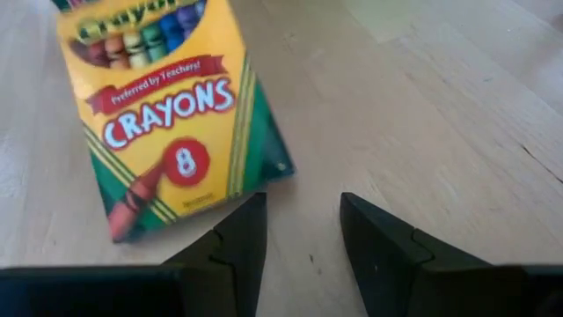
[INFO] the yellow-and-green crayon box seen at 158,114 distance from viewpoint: 96 millimetres
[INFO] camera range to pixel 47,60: 160 millimetres
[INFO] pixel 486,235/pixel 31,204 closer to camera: Pixel 486,235
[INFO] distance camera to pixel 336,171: 110 millimetres
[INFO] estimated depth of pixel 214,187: 97 millimetres
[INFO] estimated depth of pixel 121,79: 99 millimetres
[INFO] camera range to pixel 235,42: 100 millimetres
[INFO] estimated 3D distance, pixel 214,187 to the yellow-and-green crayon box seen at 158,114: 31 millimetres
